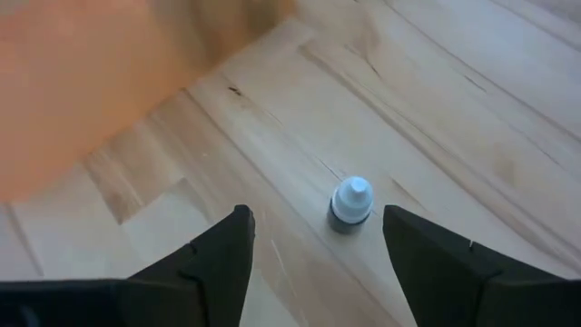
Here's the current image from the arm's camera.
the surface at x=45, y=51 range from camera: 13 centimeters
the surface at x=297, y=116 range from camera: 18 centimeters
the surface at x=496, y=312 range from camera: 6 centimeters
